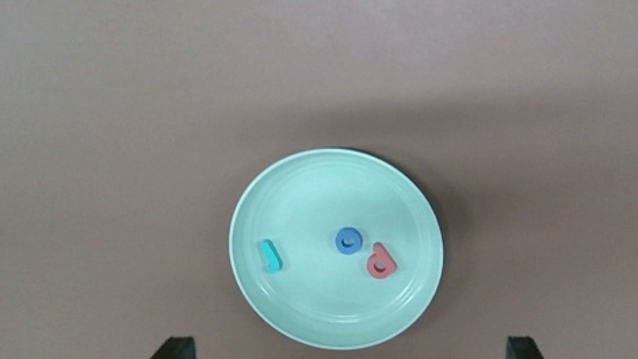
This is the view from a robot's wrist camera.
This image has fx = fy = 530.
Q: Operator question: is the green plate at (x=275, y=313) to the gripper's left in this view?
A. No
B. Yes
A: B. Yes
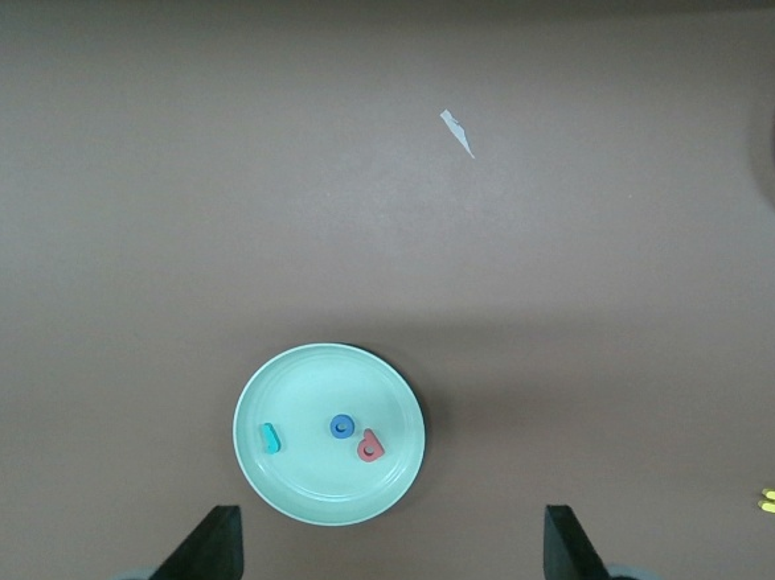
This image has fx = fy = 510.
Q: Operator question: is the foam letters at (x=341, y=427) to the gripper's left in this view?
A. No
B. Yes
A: B. Yes
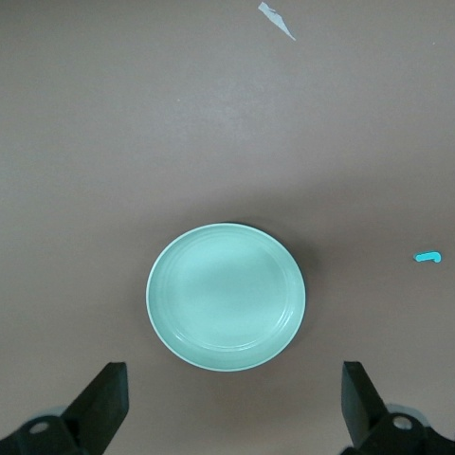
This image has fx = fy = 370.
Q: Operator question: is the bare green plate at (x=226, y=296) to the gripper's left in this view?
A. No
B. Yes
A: B. Yes
